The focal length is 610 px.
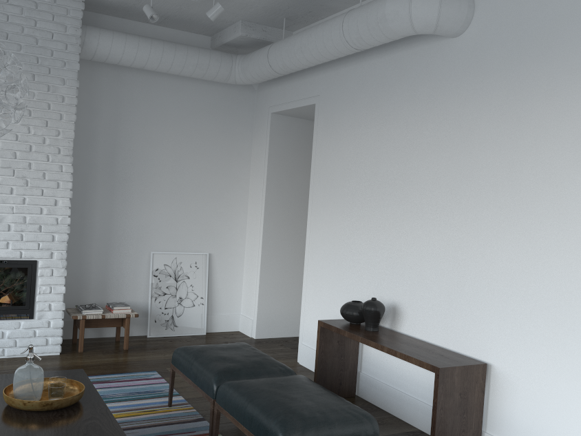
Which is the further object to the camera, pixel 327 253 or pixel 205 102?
pixel 205 102

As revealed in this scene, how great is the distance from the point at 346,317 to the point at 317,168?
162 cm

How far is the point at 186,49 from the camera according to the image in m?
6.02

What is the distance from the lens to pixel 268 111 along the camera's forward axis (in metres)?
6.60

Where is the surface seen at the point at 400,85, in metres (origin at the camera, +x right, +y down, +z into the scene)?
(0.84, -1.01, 4.59)

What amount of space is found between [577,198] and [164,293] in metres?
4.41

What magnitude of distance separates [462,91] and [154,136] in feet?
11.4

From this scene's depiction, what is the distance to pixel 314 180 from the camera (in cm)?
567

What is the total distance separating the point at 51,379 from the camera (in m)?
3.25

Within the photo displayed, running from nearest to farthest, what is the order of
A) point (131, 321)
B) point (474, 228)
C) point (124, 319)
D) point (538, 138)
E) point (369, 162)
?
point (538, 138), point (474, 228), point (369, 162), point (124, 319), point (131, 321)

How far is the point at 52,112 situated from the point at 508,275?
3.99 meters

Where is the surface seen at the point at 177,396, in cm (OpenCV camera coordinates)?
(-83, 132, 455)

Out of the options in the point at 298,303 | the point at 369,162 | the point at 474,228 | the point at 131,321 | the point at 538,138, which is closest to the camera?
the point at 538,138

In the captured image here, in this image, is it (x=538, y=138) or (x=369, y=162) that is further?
(x=369, y=162)

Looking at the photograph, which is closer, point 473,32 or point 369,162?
point 473,32

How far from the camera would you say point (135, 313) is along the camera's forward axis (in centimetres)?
590

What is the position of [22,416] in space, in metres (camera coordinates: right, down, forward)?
(-1.27, 0.94, 2.93)

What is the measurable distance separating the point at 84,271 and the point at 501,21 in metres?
4.47

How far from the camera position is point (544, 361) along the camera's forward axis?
335 cm

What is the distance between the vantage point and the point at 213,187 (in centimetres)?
672

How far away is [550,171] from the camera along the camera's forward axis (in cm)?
338

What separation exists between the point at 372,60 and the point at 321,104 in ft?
2.66

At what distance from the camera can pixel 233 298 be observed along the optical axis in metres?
6.91
